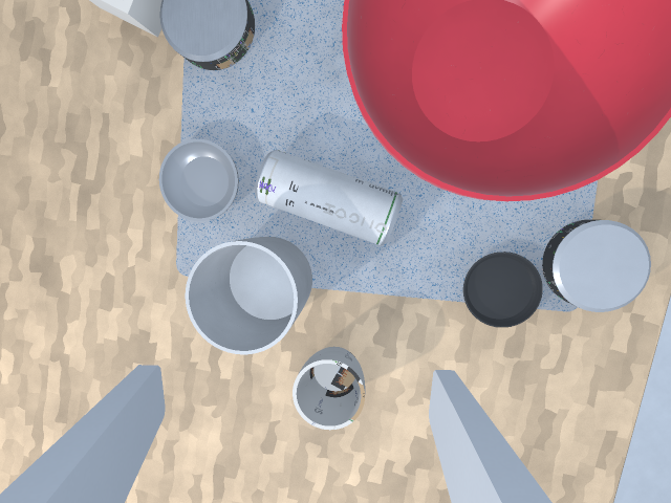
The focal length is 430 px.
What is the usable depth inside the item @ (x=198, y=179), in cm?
1.7

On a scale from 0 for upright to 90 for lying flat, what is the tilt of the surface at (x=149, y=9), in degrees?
0

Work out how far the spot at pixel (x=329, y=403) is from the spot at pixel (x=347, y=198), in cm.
20.9

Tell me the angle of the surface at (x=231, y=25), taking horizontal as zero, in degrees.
0

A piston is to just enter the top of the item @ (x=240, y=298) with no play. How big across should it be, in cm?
9.0

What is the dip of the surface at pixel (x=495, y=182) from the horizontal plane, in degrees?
62

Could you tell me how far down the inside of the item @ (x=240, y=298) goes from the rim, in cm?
9.5

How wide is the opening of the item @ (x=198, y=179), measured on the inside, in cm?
7.6

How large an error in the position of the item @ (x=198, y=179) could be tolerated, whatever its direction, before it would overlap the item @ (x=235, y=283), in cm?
3.5

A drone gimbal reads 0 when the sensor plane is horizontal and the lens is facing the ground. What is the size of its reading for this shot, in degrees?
8

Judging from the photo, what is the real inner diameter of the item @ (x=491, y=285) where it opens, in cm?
7.3

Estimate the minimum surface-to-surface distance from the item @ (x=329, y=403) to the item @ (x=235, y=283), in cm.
3.7

